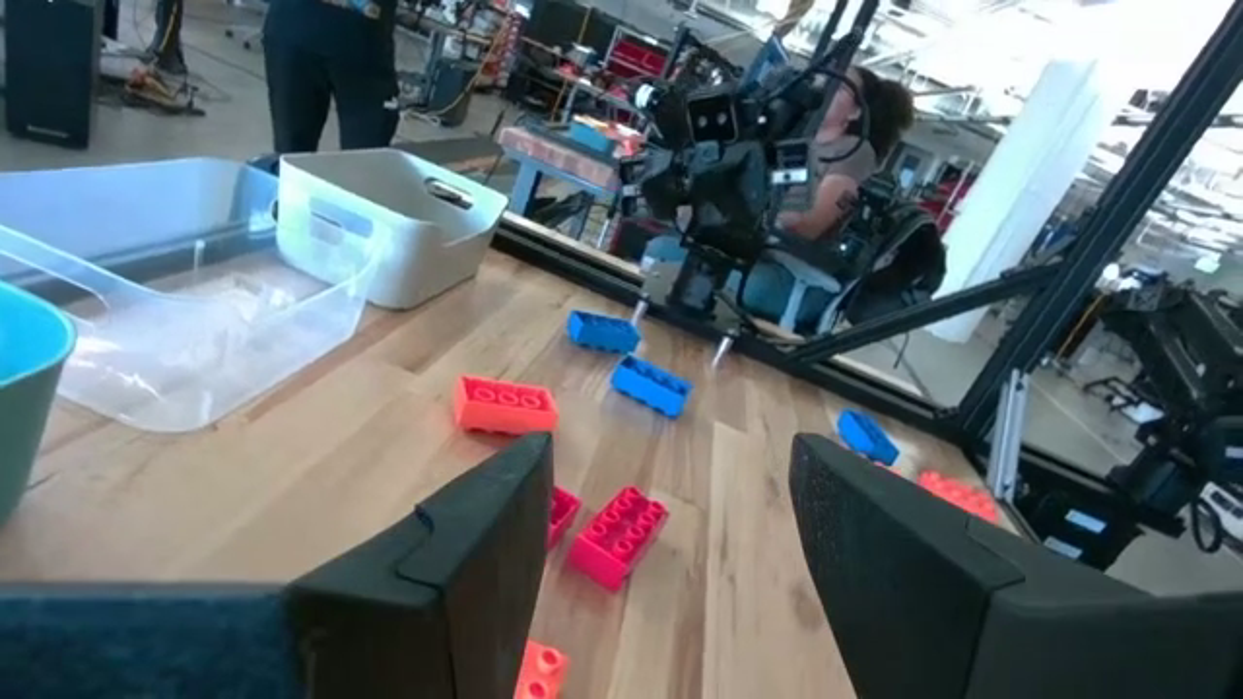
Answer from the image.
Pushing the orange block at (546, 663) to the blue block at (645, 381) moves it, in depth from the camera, farther
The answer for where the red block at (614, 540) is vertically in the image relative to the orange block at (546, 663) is up.
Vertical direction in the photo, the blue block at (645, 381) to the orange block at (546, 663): down.
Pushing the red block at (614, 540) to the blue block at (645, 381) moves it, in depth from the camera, farther
